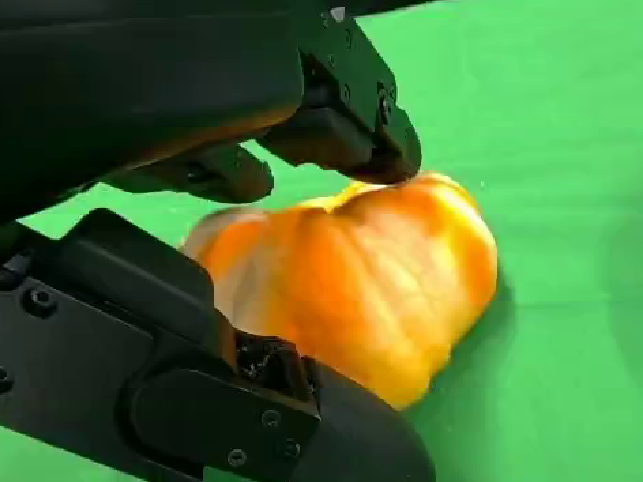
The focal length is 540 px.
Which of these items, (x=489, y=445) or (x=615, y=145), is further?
(x=615, y=145)

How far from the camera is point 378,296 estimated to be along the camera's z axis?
131 mm

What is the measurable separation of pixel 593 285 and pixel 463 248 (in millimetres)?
47

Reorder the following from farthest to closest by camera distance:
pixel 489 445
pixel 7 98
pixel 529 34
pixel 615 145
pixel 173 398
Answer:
pixel 529 34 → pixel 615 145 → pixel 489 445 → pixel 173 398 → pixel 7 98

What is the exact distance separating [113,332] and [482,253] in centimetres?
10.7

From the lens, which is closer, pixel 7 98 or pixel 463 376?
pixel 7 98

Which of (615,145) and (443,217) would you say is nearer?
(443,217)

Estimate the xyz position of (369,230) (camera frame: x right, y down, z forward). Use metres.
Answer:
(0.012, -0.003, 0.140)

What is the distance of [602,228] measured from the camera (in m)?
0.180

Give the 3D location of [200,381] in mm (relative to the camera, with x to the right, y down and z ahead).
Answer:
(-18, 21, 80)

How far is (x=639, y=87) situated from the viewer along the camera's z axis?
9.50 inches

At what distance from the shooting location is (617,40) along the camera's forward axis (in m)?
0.282

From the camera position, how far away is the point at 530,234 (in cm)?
18.8

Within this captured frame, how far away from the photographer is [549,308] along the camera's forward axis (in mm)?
160

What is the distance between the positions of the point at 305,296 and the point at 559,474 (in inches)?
2.80

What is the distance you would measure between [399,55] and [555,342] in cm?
25.5

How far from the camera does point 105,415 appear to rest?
78 mm

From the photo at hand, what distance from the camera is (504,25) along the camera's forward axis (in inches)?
13.36

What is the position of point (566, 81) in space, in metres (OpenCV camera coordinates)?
(0.119, -0.078, 0.265)

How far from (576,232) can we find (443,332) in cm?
7.4

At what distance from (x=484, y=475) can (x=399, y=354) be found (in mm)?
35

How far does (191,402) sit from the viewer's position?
0.080 meters

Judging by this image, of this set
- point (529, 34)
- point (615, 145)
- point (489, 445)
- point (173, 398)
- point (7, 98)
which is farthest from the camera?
point (529, 34)
